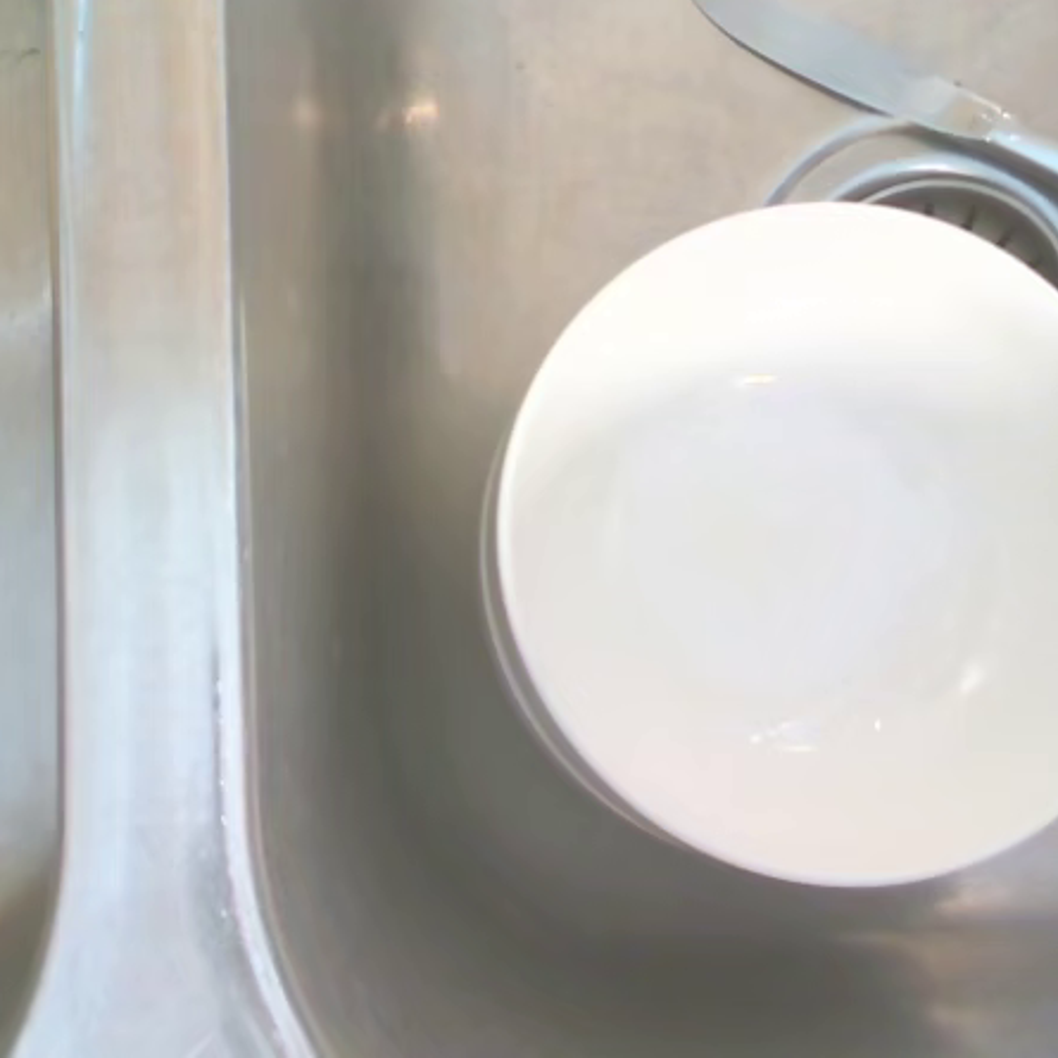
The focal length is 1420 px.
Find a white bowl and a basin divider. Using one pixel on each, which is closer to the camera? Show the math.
White bowl: at (833, 540), depth ≈ 35.5 cm
Basin divider: at (143, 514), depth ≈ 23.4 cm
Compare the depths: 23.4 < 35.5
Answer: basin divider
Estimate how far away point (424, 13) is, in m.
0.44
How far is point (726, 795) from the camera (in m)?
0.34
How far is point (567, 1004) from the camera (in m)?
0.39
